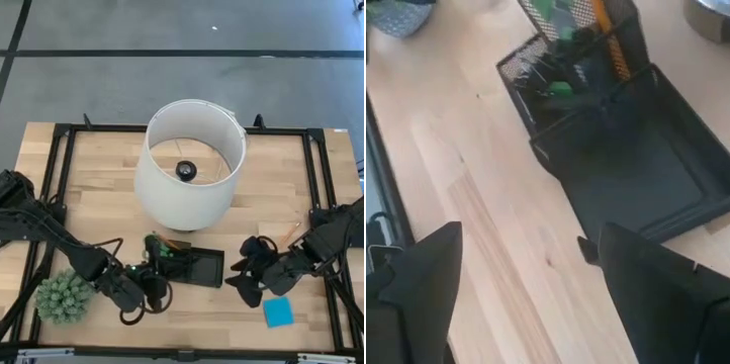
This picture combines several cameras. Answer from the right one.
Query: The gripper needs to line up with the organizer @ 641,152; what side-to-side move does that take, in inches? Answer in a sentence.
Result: The lateral shift required before the jaws line up with the organizer @ 641,152 is 3.7 inches right.
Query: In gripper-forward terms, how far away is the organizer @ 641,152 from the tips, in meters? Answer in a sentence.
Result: To be level with the organizer @ 641,152, the gripper must still advance 0.156 meters.
